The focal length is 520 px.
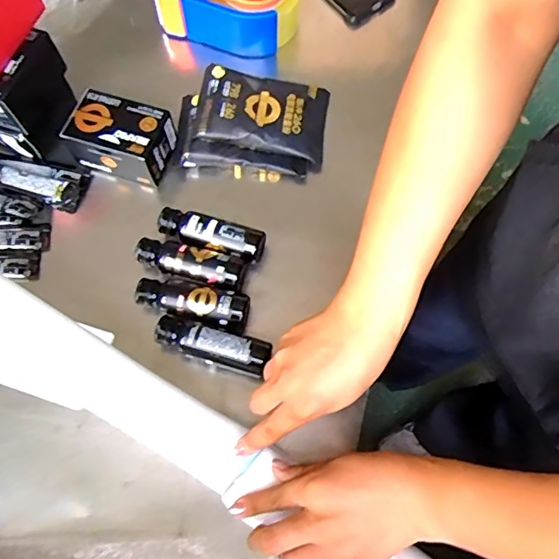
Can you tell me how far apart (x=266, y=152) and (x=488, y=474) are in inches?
14.92

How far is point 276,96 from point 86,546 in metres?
0.479

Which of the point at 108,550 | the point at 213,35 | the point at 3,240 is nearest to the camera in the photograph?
the point at 108,550

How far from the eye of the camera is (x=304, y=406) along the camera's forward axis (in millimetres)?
388

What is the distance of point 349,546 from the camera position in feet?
1.260

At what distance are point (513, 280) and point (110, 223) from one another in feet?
1.370

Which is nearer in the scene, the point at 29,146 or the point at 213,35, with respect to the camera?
the point at 29,146

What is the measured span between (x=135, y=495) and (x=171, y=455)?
0.150 feet

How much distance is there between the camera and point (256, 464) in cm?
44.8

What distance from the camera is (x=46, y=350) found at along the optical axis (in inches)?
18.86

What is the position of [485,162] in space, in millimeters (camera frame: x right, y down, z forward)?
(141, -81, 357)

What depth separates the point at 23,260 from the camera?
0.549 m

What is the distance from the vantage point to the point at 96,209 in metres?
0.582

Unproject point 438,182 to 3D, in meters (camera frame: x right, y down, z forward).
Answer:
(0.109, -0.067, 0.358)

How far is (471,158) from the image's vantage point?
0.354m

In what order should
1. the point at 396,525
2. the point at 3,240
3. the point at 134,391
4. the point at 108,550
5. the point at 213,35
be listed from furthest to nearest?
the point at 213,35
the point at 3,240
the point at 134,391
the point at 108,550
the point at 396,525

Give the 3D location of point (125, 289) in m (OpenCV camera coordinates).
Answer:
(-0.159, 0.011, 0.537)

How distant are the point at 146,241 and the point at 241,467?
235 millimetres

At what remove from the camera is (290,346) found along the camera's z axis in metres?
0.408

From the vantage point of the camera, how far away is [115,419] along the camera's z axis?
0.484 m

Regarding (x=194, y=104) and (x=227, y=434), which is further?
(x=194, y=104)

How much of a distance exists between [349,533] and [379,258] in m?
0.203

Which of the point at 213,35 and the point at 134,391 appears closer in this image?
the point at 134,391
